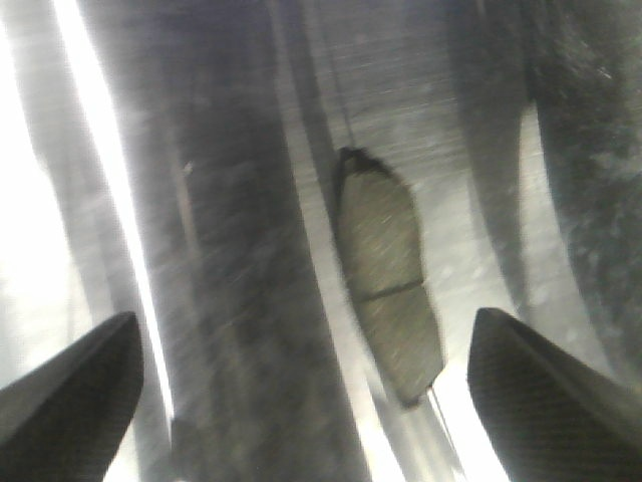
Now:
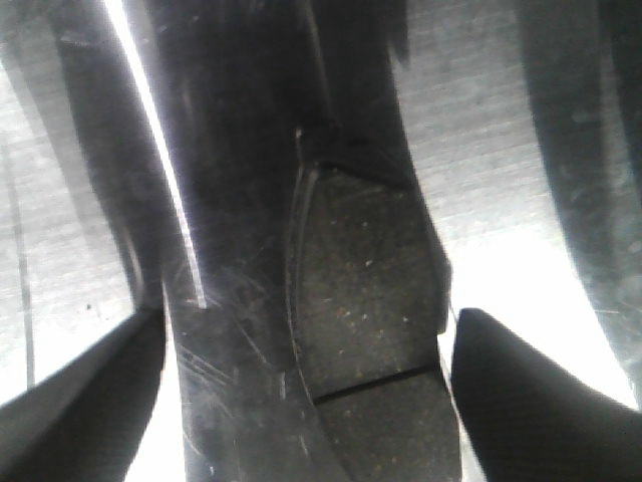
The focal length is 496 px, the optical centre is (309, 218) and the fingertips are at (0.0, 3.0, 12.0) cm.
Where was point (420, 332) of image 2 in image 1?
[417, 258]
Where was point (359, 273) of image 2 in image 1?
[384, 222]
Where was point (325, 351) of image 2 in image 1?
[367, 268]
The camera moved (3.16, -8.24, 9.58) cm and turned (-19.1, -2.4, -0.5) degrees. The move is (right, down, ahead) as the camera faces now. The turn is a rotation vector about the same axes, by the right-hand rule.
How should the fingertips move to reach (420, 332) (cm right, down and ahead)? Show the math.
Same point in image 1: (417, 258)
Lens distortion: small
Corrected for the turn = (417, 258) rotated by (19.1, 2.4, 0.5) degrees = (443, 90)
Shift in y = 90 - 332 = -242 px
Pixels from centre = 90 - 218 = -128 px
Depth = (focal length * move down - pixels from centre * move ahead) / shift = (496 * (-8.24) - (-128) * 9.58) / (-242) = (-4087.04 - (-1226.24)) / (-242) = -2860.8 / (-242) = 11.8 cm
Right of the camera = (x - centre x) * depth / focal length = (420 - 309) * 11.8 / 496 = 2.6 cm
Down from the camera = (y - centre y) * depth / focal length = (332 - 218) * 11.8 / 496 = 2.7 cm
Offset = (right, down, depth) - fingertips = (2.6, 2.7, 11.8) - (0.0, 3.0, 12.0) = (2.6, -0.3, -0.2) cm
Would the fingertips close on that exact spot? maybe
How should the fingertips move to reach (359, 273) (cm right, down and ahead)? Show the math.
Same point in image 1: (384, 222)
Lens distortion: small
Corrected for the turn = (384, 222) rotated by (19.1, 2.4, 0.5) degrees = (411, 51)
Shift in y = 51 - 273 = -222 px
Pixels from centre = 51 - 218 = -167 px
Depth = (focal length * move down - pixels from centre * move ahead) / shift = (496 * (-8.24) - (-167) * 9.58) / (-222) = (-4087.04 - (-1599.86)) / (-222) = -2487.18 / (-222) = 11.2 cm
Right of the camera = (x - centre x) * depth / focal length = (359 - 309) * 11.2 / 496 = 1.1 cm
Down from the camera = (y - centre y) * depth / focal length = (273 - 218) * 11.2 / 496 = 1.2 cm
Offset = (right, down, depth) - fingertips = (1.1, 1.2, 11.2) - (0.0, 3.0, 12.0) = (1.1, -1.8, -0.8) cm
Would the fingertips close on that exact spot? no
